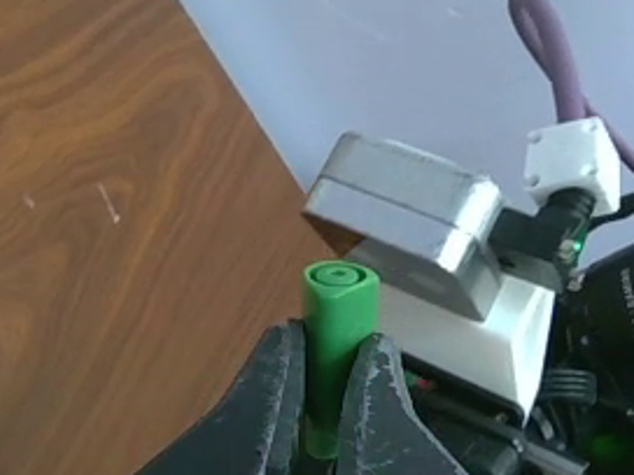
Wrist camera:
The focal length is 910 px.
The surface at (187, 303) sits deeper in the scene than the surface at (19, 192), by 8.5 cm.
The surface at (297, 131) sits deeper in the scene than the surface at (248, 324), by 18.7 cm.
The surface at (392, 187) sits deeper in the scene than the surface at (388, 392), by 9.0 cm.
